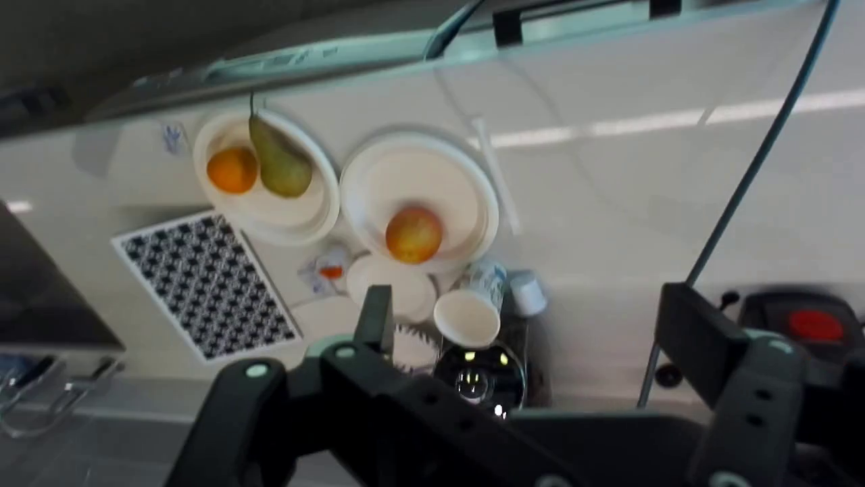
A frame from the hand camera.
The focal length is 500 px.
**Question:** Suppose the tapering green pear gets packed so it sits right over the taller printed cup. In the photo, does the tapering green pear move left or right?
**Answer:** right

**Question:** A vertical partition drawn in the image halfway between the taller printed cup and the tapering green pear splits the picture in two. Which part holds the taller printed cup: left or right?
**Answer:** right

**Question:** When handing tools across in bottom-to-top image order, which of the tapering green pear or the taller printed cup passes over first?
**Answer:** the taller printed cup

